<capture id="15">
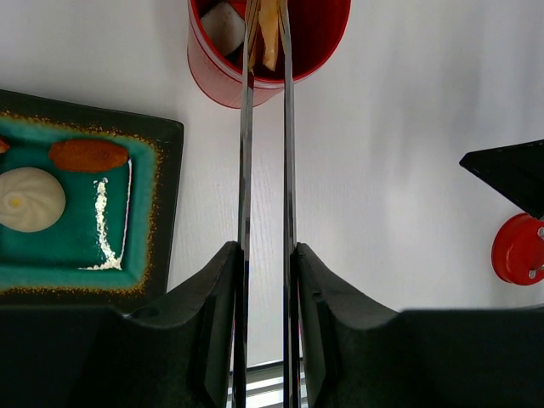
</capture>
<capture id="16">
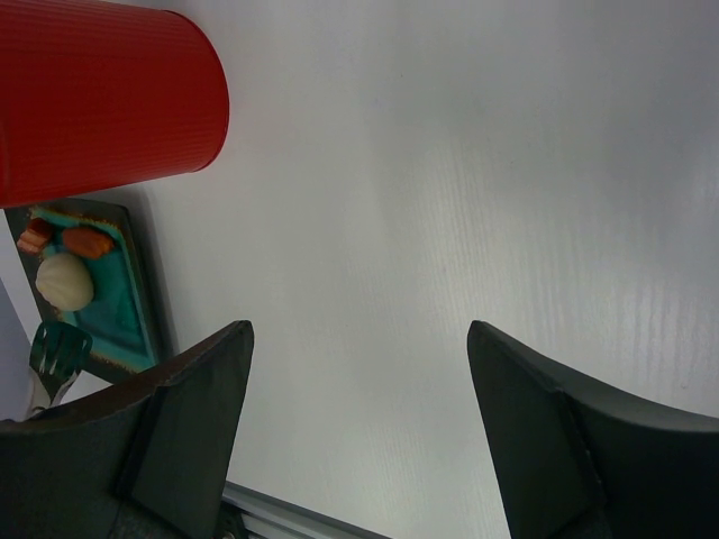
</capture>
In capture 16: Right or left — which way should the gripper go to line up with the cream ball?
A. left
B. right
A.
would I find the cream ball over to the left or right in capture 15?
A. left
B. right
A.
